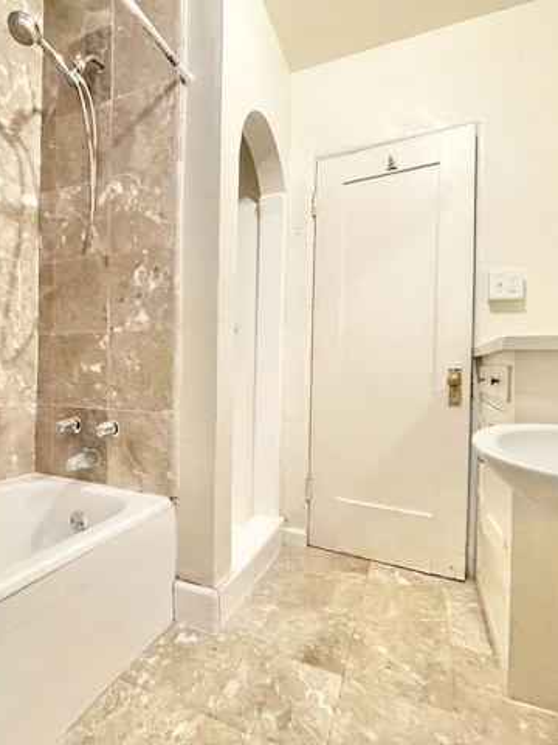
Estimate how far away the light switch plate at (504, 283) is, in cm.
149.6
